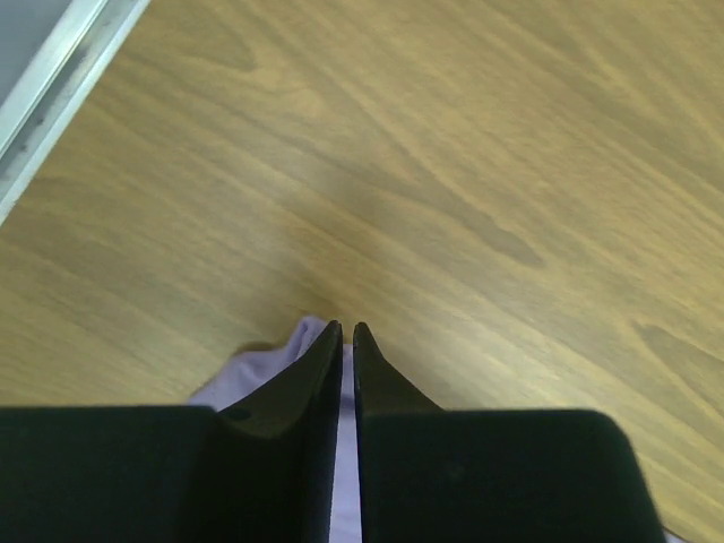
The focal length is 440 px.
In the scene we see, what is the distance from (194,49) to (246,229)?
67 mm

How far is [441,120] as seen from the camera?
17.0 cm

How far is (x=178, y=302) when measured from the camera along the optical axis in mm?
170

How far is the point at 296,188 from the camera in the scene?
168mm

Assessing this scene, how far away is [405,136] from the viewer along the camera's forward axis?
0.556 ft

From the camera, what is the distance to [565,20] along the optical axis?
0.170 meters

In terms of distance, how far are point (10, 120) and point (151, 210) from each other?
72 millimetres

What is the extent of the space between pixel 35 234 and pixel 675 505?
11.51 inches

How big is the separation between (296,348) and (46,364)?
0.096 metres

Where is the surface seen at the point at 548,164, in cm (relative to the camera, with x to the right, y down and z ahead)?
(7.3, -4.5, 17.6)

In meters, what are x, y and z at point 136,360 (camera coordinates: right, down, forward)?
(-0.089, 0.032, 0.171)

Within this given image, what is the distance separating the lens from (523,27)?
168 mm

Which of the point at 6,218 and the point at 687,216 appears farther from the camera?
the point at 687,216

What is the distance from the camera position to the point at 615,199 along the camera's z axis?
18.0 cm

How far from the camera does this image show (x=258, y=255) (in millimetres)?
170

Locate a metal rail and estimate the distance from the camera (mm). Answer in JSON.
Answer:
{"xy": [55, 79], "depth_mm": 176}

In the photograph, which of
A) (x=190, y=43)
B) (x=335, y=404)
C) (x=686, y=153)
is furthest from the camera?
(x=686, y=153)
